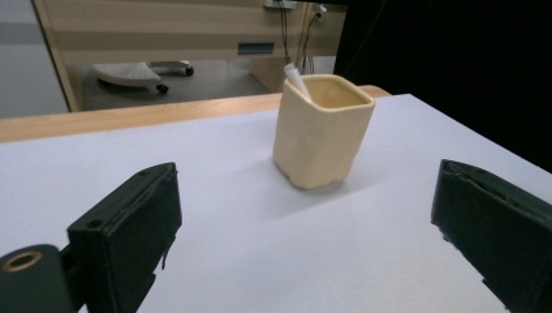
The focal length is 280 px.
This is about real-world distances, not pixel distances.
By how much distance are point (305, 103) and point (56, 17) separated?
1.25m

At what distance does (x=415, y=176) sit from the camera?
388 mm

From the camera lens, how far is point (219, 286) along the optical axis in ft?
0.75

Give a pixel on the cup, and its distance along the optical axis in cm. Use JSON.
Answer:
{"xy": [323, 133], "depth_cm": 27.7}

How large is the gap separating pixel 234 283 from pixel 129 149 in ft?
0.71

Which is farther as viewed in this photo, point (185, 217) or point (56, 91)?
point (56, 91)

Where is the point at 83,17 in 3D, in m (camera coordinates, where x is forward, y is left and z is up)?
(1.094, 0.751, 0.542)

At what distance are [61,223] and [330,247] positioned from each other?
246 millimetres

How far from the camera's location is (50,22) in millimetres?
1039

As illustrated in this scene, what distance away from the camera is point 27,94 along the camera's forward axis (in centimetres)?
109.8

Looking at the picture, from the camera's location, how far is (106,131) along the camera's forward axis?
1.310 feet

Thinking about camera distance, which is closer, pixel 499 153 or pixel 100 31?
pixel 499 153

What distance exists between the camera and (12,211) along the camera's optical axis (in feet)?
0.83

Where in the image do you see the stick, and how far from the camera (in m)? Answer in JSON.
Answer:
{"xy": [296, 80], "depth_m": 0.302}

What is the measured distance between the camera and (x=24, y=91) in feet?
3.56

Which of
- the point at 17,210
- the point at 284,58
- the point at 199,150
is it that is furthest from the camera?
the point at 284,58

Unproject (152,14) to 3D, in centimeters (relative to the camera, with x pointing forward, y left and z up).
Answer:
(120.0, 52.8, 60.5)

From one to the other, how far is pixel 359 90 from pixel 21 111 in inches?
54.59

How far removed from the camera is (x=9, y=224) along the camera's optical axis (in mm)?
242
